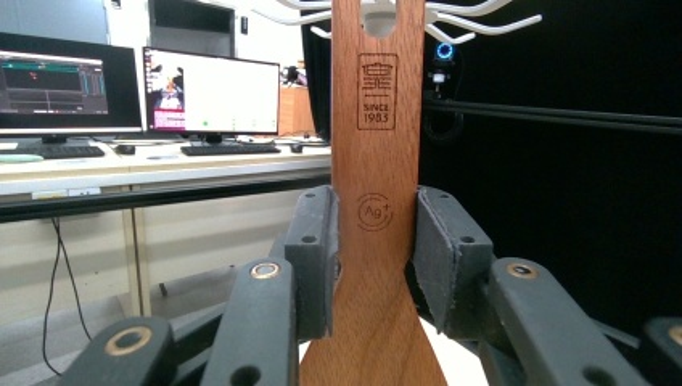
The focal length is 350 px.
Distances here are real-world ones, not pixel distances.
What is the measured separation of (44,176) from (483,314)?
133.3 centimetres

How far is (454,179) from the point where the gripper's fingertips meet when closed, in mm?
1327

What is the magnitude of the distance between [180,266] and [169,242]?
119 mm

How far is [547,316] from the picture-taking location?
5.6cm

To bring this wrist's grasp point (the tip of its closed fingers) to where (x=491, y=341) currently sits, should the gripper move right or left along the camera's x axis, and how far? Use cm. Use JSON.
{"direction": "right", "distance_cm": 2.0}

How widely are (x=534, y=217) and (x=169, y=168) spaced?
128.1 cm

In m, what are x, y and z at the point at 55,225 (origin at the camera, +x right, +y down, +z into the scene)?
(-0.893, 0.102, 1.081)

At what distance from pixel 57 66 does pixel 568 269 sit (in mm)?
1899

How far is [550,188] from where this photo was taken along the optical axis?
3.563ft

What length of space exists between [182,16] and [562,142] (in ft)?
13.54

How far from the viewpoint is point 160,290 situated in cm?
169.6

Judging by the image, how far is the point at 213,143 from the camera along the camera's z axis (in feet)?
5.49

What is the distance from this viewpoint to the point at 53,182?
100.9 centimetres

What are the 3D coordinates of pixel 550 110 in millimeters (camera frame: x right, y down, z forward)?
(590, -235, 977)

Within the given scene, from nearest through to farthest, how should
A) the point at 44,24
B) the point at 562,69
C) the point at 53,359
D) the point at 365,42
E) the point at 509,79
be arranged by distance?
the point at 365,42 → the point at 562,69 → the point at 509,79 → the point at 53,359 → the point at 44,24

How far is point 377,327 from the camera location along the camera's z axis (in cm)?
9.2

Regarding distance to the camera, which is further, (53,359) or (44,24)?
(44,24)

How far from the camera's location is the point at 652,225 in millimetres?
906

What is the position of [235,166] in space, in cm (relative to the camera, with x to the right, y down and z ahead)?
(-42.8, -10.9, 141.5)

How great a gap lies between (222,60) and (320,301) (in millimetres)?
1698

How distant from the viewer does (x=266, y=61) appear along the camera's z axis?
1661 millimetres

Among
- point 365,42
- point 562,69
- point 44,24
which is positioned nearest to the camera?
point 365,42

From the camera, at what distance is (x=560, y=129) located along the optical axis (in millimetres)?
1029

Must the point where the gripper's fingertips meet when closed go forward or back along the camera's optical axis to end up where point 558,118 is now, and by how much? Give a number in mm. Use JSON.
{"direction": "forward", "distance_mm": 845}

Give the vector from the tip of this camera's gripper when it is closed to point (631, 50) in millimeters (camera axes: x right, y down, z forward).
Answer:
(720, -367, 759)

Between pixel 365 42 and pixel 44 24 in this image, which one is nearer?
pixel 365 42

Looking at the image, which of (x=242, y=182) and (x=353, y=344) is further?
(x=242, y=182)
